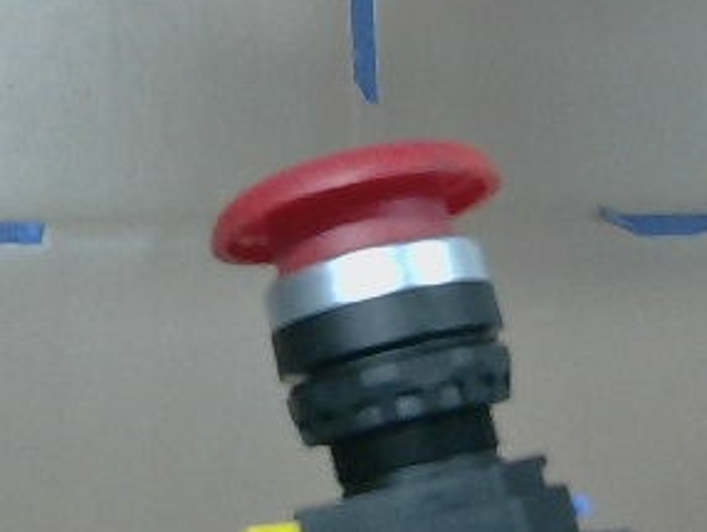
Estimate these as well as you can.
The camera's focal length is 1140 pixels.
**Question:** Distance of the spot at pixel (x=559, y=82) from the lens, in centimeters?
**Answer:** 50.4 cm

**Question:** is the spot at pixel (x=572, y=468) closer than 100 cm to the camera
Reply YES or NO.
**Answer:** YES

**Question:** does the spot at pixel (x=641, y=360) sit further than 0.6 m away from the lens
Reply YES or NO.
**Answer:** NO

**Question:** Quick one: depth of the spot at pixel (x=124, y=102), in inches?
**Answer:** 19.1 in

